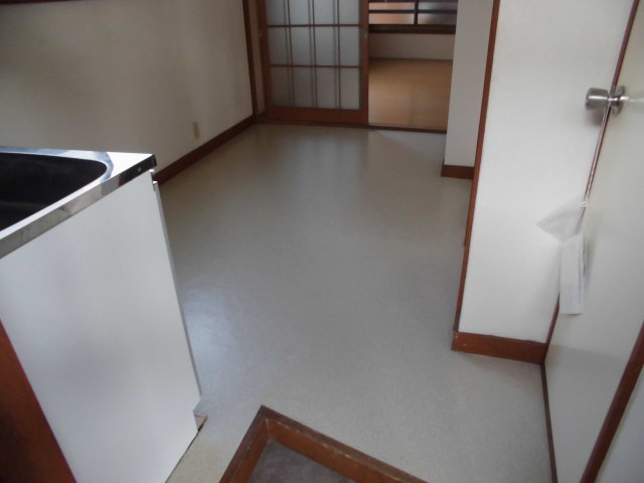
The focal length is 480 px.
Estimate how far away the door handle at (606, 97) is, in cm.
105.5
